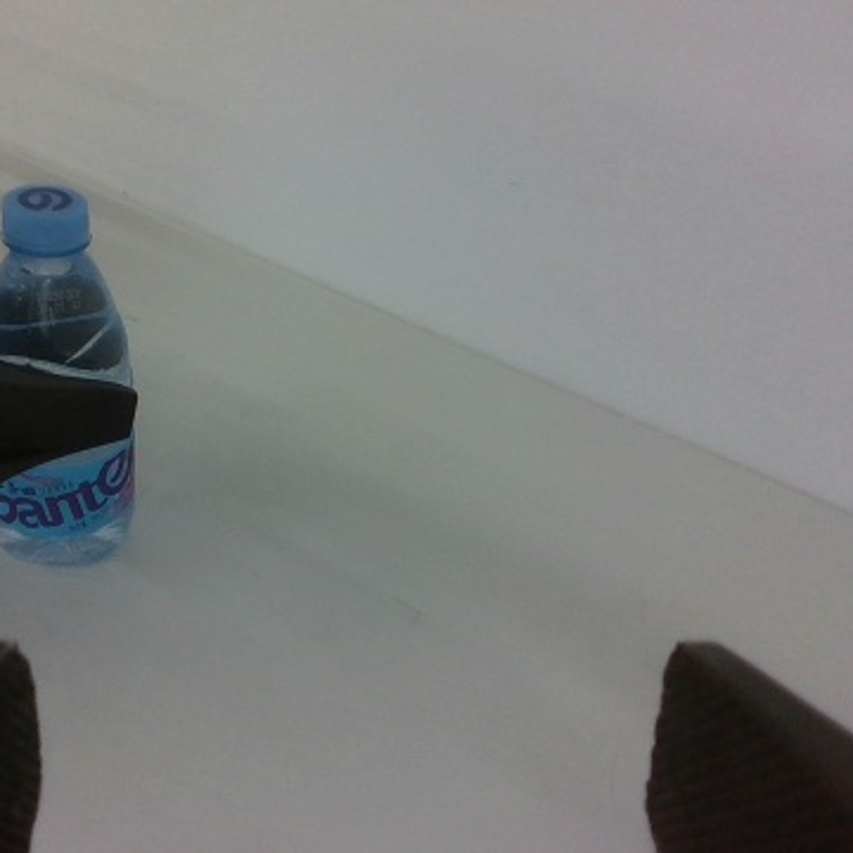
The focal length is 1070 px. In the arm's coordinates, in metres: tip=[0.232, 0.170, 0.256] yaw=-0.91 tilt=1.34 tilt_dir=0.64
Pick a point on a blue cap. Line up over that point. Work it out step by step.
Blue cap: pixel (46, 214)
Going straight down, the gripper lands: below the picture
Error right in the picture ≈ -0.089 m
Error up in the picture ≈ 0.276 m
Picture right, in the arm's axes = (cos(yaw), sin(yaw)) = (cos(-0.91), sin(-0.91)) = (0.614, -0.790)
Picture up, in the arm's axes = (-sin(yaw), cos(yaw)) = (0.790, 0.614)
Move = error right × picture right + error up × picture up = -0.089 × (0.614, -0.790) + 0.276 × (0.790, 0.614) = (0.163, 0.240) m
Target = tip + move = (0.232, 0.170) + (0.163, 0.240) = (0.395, 0.410) m
Distance to move = √(0.163² + 0.240²) = 0.290 m
Already lined up (within 0.02 m)? 0.290 ≥ 0.02, so no
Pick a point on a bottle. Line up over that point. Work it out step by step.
Bottle: pixel (50, 321)
Going straight down, the gripper lands: below the picture
Error right in the picture ≈ -0.089 m
Error up in the picture ≈ 0.272 m
Picture right, in the arm's axes = (cos(yaw), sin(yaw)) = (cos(-0.91), sin(-0.91)) = (0.614, -0.790)
Picture up, in the arm's axes = (-sin(yaw), cos(yaw)) = (0.790, 0.614)
Move = error right × picture right + error up × picture up = -0.089 × (0.614, -0.790) + 0.272 × (0.790, 0.614) = (0.160, 0.237) m
Target = tip + move = (0.232, 0.170) + (0.160, 0.237) = (0.392, 0.407) m
Distance to move = √(0.160² + 0.237²) = 0.286 m
Already lined up (within 0.02 m)? 0.286 ≥ 0.02, so no
